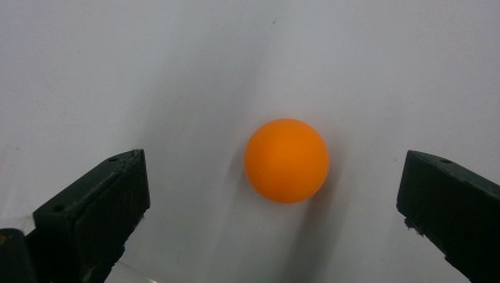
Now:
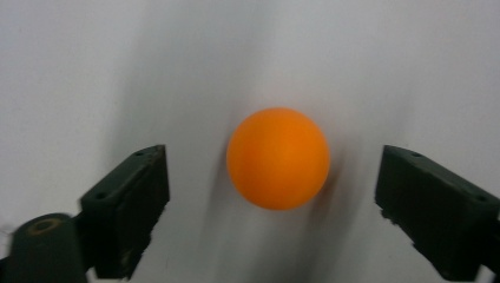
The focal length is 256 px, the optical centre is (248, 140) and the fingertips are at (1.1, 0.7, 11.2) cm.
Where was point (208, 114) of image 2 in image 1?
[226, 124]
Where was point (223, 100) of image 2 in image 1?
[240, 113]
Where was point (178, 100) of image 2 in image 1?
[201, 111]
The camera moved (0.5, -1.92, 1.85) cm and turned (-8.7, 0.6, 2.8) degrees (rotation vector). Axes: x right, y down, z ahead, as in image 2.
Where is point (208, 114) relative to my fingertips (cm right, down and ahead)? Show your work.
Match in image 1: (226, 124)
Lens distortion: small
Corrected for the turn = (226, 124) rotated by (8.7, -0.6, -2.8) degrees = (221, 85)
Shift in y = 85 - 114 = -29 px
Pixels from centre = 85 - 140 = -55 px
Depth = (focal length * move down - pixels from centre * move ahead) / shift = (256 * (-1.92) - (-55) * 1.85) / (-29) = (-491.52 - (-101.75)) / (-29) = -389.77 / (-29) = 13.4 cm
Right of the camera = (x - centre x) * depth / focal length = (208 - 248) * 13.4 / 256 = -2.1 cm
Down from the camera = (y - centre y) * depth / focal length = (114 - 140) * 13.4 / 256 = -1.4 cm
From the fingertips = (right, down, depth) - fingertips = (-2.1, -1.4, 13.4) - (1.1, 0.7, 11.2) = (-3.2, -2.1, 2.2) cm
Between the fingers? no
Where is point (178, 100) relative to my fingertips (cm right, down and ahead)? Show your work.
Match in image 1: (201, 111)
Lens distortion: small
Corrected for the turn = (201, 111) rotated by (8.7, -0.6, -2.8) degrees = (194, 73)
Shift in y = 73 - 100 = -27 px
Pixels from centre = 73 - 140 = -67 px
Depth = (focal length * move down - pixels from centre * move ahead) / shift = (256 * (-1.92) - (-67) * 1.85) / (-27) = (-491.52 - (-123.95)) / (-27) = -367.57 / (-27) = 13.6 cm
Right of the camera = (x - centre x) * depth / focal length = (178 - 248) * 13.6 / 256 = -3.7 cm
Down from the camera = (y - centre y) * depth / focal length = (100 - 140) * 13.6 / 256 = -2.1 cm
From the fingertips = (right, down, depth) - fingertips = (-3.7, -2.1, 13.6) - (1.1, 0.7, 11.2) = (-4.8, -2.8, 2.4) cm
Between the fingers? no
